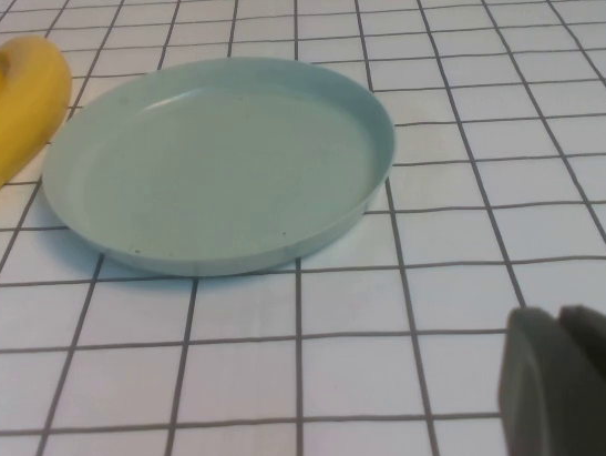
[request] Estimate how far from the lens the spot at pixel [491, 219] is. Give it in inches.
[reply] 14 inches.
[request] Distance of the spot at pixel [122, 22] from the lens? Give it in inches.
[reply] 23 inches.
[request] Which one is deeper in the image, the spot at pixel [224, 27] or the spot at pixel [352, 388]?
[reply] The spot at pixel [224, 27].
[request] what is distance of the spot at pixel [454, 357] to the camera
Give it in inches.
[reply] 11 inches.
